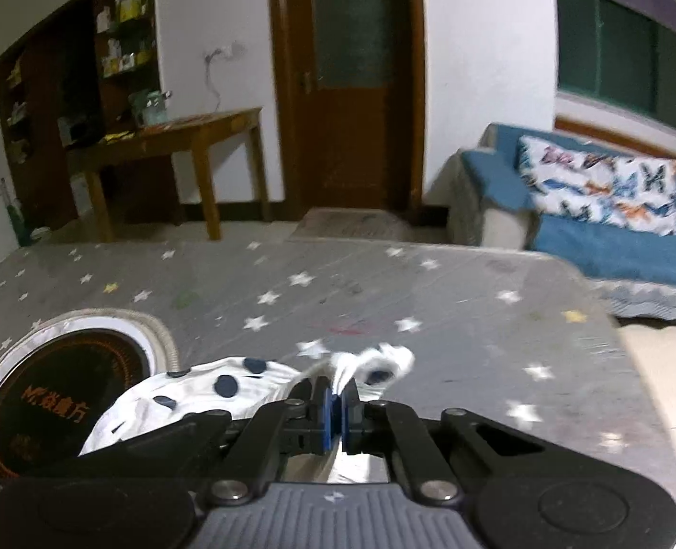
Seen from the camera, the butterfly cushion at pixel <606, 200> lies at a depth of 1347mm.
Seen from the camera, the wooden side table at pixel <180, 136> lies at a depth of 1242mm.
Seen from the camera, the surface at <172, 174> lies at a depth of 2111mm.
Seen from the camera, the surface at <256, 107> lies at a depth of 1783mm.
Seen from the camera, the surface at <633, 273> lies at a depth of 1035mm.
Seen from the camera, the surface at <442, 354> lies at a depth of 289mm.
